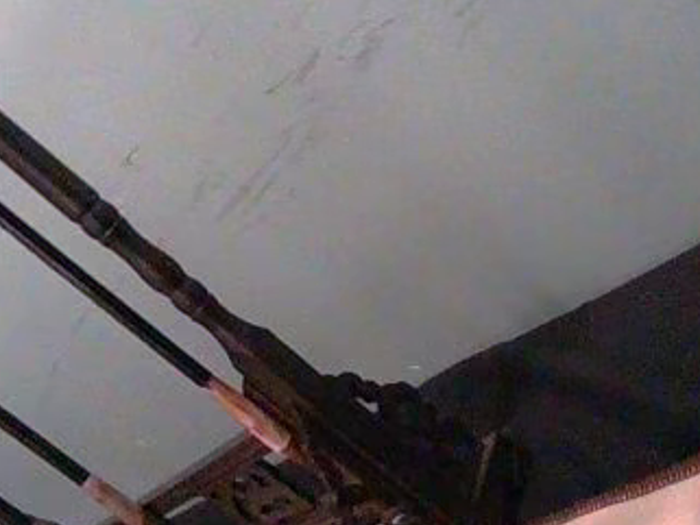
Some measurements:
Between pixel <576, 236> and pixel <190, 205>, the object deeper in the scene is pixel <190, 205>.
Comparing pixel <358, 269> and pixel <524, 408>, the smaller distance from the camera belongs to pixel <524, 408>.
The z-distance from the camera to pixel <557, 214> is 16.4 inches.
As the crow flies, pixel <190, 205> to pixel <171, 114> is 2.4 inches.
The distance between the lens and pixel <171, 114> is 18.1 inches.
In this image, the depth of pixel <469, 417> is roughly 17.4 inches.
